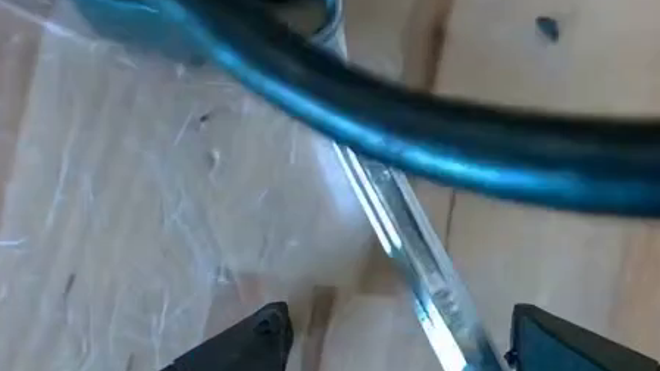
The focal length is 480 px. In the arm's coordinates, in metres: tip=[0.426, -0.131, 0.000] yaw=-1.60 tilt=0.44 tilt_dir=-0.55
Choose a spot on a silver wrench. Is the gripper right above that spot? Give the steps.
Silver wrench: pixel (425, 293)
Going straight down, the gripper lands at: (397, 323)
Gap right in the image ~ 0.005 m
Gap up in the image ~ 0.008 m
Image right, in the arm's axes = (cos(yaw), sin(yaw)) = (cos(-1.60), sin(-1.60)) = (-0.029, -1.000)
Image up, in the arm's axes = (-sin(yaw), cos(yaw)) = (1.000, -0.029)
Move = gap right * image right + gap up * image up = 0.005 * (-0.029, -1.000) + 0.008 * (1.000, -0.029) = (0.008, -0.005) m
Goal = tip + move = (0.426, -0.131) + (0.008, -0.005) = (0.434, -0.136) m
Distance to move = sqrt(0.008**2 + (-0.005)**2) = 0.009 m
Lined up (within 0.02 m)? 0.009 < 0.02, so yes
